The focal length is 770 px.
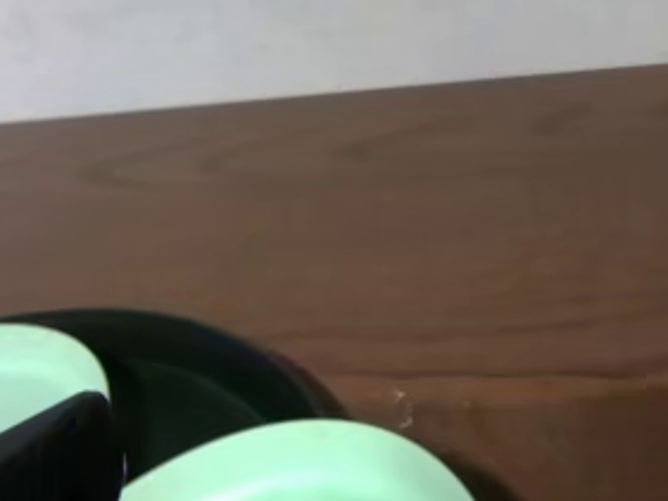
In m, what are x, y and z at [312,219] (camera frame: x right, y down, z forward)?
(-0.010, -0.019, 0.473)

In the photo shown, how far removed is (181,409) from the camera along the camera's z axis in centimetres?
36.3

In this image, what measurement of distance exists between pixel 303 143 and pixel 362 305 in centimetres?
19.6

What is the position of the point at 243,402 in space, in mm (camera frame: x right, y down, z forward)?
(-36, 65, 354)

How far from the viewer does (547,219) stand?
420 mm

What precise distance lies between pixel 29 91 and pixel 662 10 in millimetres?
509

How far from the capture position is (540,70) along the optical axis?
0.57 metres

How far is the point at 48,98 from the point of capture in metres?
0.68

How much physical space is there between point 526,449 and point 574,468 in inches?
0.81

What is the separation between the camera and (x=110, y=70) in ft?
2.13

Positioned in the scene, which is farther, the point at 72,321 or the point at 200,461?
the point at 72,321

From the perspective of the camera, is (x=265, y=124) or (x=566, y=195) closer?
(x=566, y=195)

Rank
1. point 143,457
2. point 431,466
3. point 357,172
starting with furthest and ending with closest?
1. point 357,172
2. point 143,457
3. point 431,466

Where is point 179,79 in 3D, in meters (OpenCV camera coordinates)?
(-0.119, -0.138, 0.640)

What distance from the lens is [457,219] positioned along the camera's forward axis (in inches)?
17.30

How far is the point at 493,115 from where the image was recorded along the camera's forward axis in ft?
1.76

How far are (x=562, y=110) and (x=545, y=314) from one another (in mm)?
216

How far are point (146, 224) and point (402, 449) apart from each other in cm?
30.0

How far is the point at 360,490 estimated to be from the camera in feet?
0.88

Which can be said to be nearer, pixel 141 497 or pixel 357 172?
pixel 141 497

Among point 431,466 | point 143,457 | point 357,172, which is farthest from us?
point 357,172

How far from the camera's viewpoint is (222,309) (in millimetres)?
420

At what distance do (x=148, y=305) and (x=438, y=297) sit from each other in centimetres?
15.7
